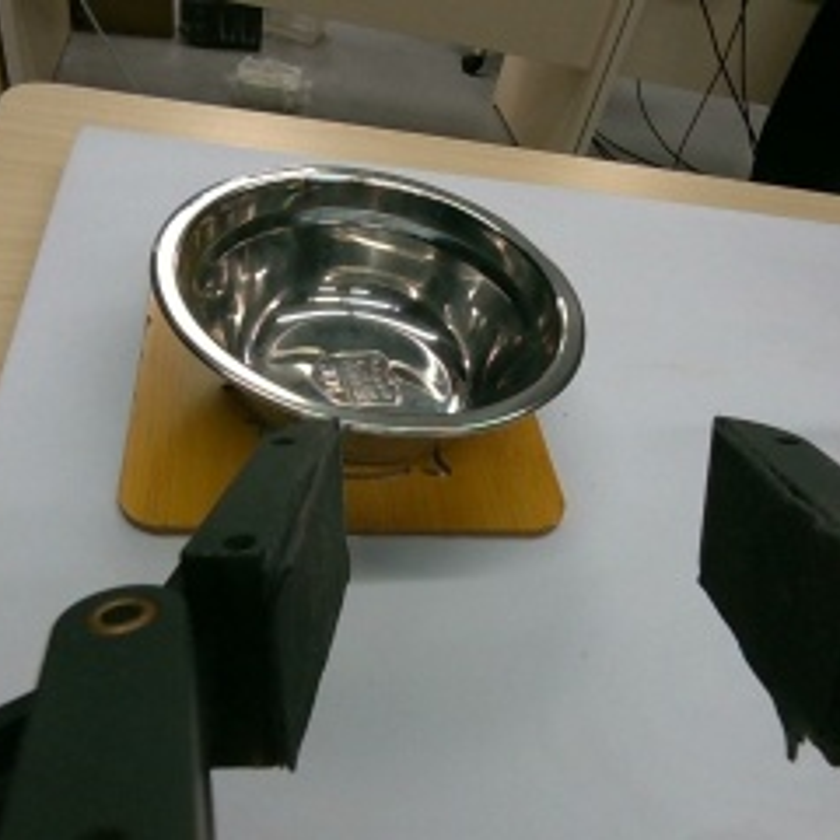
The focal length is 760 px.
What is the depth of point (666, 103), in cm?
246.1
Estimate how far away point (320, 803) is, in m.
0.18
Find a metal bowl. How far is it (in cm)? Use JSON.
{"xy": [376, 306], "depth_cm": 29.3}
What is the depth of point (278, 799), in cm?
17.6
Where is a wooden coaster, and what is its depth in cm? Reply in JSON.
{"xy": [484, 491], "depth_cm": 25.4}
